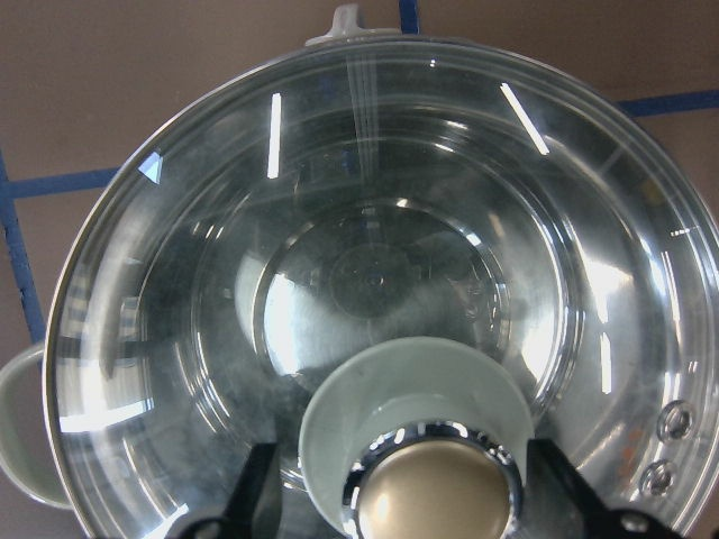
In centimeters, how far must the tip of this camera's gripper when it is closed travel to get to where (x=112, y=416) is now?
10.6

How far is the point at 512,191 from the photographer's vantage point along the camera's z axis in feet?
0.774

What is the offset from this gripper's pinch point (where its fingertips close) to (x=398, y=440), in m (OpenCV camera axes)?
(-0.003, -0.018, -0.034)

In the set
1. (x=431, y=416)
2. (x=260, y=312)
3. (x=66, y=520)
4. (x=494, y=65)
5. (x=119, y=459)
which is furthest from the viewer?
(x=66, y=520)

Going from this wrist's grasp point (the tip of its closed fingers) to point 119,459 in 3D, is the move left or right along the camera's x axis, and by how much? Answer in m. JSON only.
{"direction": "left", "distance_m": 0.101}

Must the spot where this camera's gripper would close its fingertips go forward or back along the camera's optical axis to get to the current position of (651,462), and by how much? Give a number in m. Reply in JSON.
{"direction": "forward", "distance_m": 0.040}

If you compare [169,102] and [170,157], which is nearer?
[170,157]

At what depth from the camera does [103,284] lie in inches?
6.74

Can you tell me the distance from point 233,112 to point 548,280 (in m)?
0.172

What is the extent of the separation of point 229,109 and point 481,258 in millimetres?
157

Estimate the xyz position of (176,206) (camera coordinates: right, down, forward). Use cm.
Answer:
(-6.3, -2.0, 17.4)

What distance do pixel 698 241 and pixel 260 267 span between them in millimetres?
189

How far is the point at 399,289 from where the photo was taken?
0.279 metres

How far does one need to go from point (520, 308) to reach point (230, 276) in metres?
0.149

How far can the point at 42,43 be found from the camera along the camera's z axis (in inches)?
10.82

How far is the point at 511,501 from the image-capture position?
12.2 cm

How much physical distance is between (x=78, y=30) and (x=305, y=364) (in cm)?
21.5

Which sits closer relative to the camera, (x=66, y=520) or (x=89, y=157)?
(x=89, y=157)

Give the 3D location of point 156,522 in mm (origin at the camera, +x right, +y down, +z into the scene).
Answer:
(-78, 96, 193)

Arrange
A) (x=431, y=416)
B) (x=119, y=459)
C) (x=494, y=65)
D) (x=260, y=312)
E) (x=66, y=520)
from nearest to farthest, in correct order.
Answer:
(x=431, y=416)
(x=494, y=65)
(x=119, y=459)
(x=260, y=312)
(x=66, y=520)

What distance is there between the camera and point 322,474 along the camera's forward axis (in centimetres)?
14.3

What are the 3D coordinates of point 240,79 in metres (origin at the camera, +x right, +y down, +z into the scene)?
(-0.039, -0.058, 0.160)

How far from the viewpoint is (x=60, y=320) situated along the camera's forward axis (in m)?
0.167

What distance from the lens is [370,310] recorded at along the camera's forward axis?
281 millimetres

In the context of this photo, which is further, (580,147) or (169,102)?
(169,102)

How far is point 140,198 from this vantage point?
165 mm

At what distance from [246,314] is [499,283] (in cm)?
13.3
